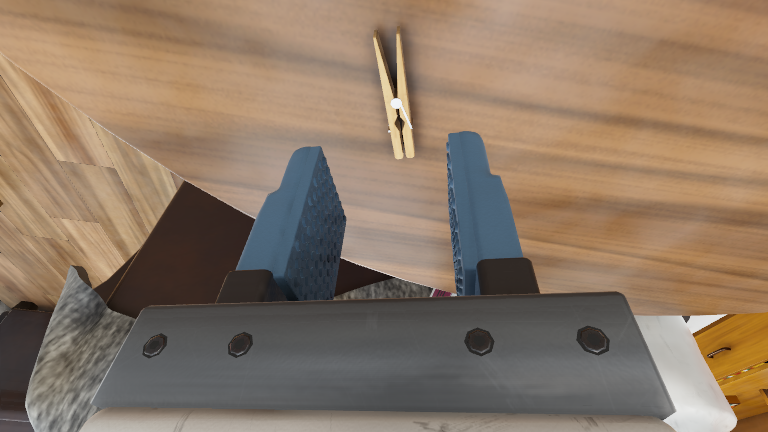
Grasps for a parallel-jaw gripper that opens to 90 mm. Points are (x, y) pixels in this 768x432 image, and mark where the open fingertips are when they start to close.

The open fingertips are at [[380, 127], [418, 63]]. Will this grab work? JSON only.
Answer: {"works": false, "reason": "slips"}

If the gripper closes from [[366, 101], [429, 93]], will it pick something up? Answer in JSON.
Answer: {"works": true}

